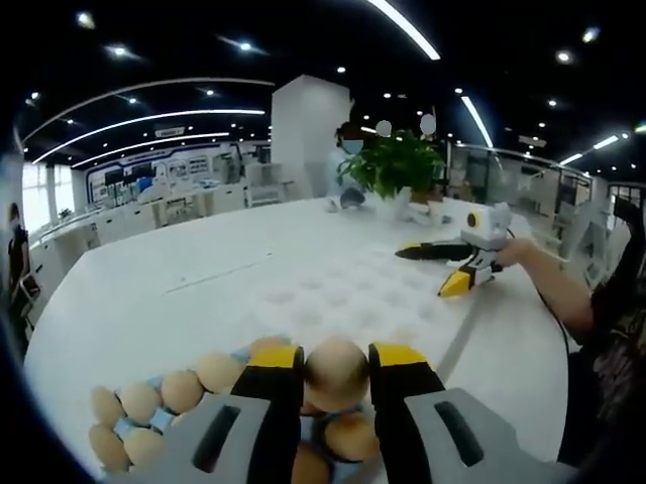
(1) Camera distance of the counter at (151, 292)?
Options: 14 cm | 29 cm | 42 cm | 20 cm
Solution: 29 cm
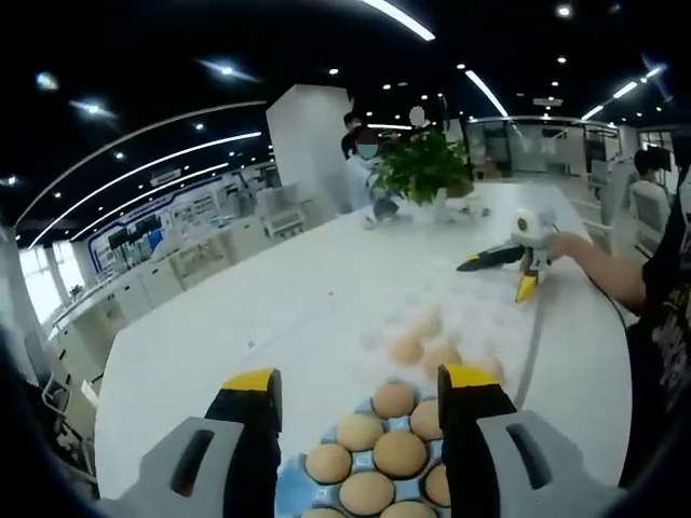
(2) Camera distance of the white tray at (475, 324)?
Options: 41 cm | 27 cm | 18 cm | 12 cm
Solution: 27 cm
